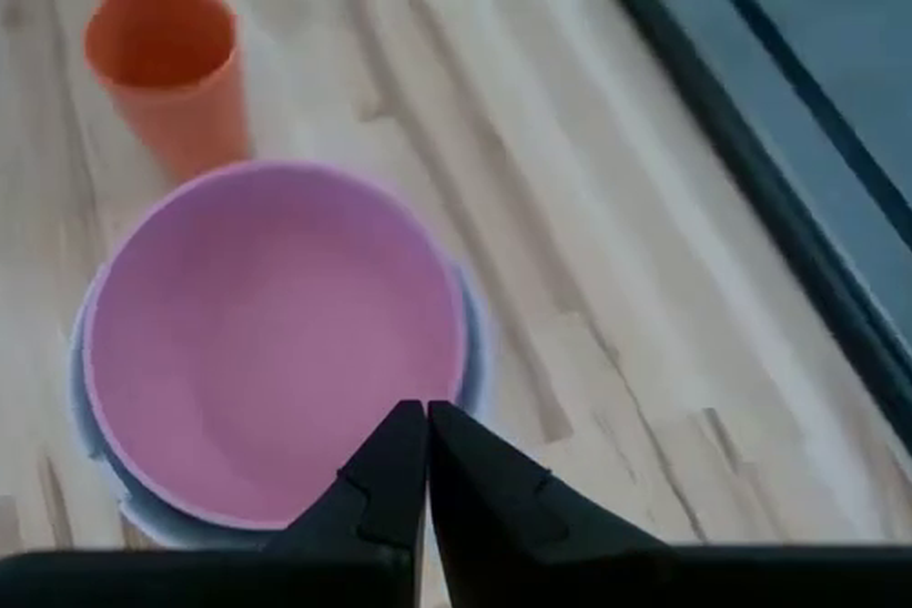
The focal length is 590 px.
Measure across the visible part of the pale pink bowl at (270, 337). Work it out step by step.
Physical size: about 16.5 cm
Edges: (88, 449), (426, 235)
Size in the image = sqrt((426 - 88)^2 + (449 - 235)^2) = 400 px
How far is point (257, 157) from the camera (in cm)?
39.4
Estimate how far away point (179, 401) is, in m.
0.266
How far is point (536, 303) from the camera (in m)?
0.369
